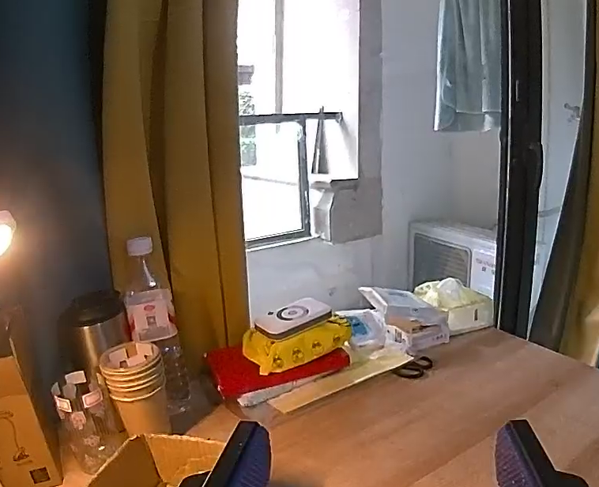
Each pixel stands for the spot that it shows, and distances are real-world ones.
> Length of the straight line joining the spot at [556, 185] and the spot at [89, 84]? Answer in a sentence.
Measured in 3D, the distance from the spot at [556, 185] to the spot at [89, 84] is 114 centimetres.
> The spot at [158, 221] or the spot at [89, 84]: which one is nearer the camera? Answer in a sentence.
The spot at [158, 221] and the spot at [89, 84] differ in depth, and the closer of them is the spot at [89, 84].
> What is the depth value of the spot at [182, 24]? Tell me briefly.
The spot at [182, 24] is at a depth of 55 centimetres.
> Calculate the distance from the spot at [158, 221] to the spot at [595, 158]. Answer in a sentence.
The distance separating the spot at [158, 221] and the spot at [595, 158] is roughly 99 centimetres.
> Work out which of the spot at [485, 56] and the spot at [556, 185] is closer to the camera. Answer in a sentence.
Comparing the spot at [485, 56] and the spot at [556, 185], the smaller distance from the camera belongs to the spot at [556, 185].
